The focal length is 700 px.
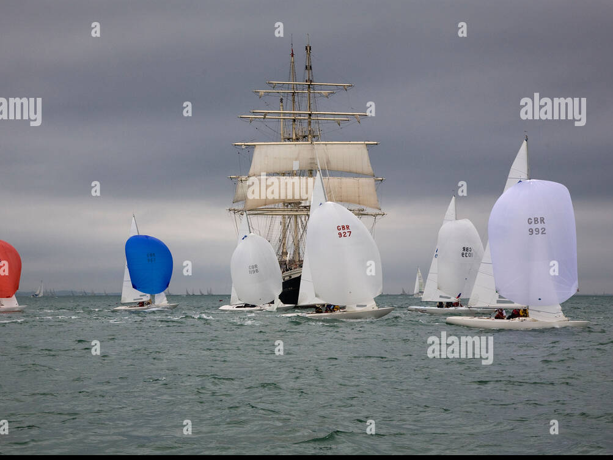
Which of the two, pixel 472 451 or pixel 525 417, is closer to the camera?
pixel 472 451

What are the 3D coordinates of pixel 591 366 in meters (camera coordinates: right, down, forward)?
(11.07, 5.29, 27.77)

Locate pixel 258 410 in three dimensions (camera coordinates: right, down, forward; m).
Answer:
(-1.25, 4.72, 18.38)

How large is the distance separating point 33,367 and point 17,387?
18.3 feet

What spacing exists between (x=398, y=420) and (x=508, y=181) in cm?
2902

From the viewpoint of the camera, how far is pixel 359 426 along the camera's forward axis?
16.5 metres

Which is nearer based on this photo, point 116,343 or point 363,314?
point 116,343

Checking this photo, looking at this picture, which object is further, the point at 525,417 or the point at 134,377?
the point at 134,377

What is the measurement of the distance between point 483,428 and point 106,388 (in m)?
12.1

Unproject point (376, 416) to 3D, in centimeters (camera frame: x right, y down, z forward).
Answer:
(174, 469, 1773)

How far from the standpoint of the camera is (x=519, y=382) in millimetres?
23486

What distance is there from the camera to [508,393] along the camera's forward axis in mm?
21208

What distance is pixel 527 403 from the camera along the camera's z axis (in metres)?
19.6

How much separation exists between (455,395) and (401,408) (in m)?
2.83

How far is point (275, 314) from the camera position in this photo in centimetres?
6803

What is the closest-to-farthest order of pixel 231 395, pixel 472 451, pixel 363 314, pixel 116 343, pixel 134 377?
pixel 472 451
pixel 231 395
pixel 134 377
pixel 116 343
pixel 363 314

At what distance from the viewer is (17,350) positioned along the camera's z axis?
35.1 meters

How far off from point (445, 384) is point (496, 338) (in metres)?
15.7

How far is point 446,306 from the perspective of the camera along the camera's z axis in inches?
2655

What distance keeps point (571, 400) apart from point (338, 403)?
6.51 meters

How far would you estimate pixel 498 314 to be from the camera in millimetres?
42121
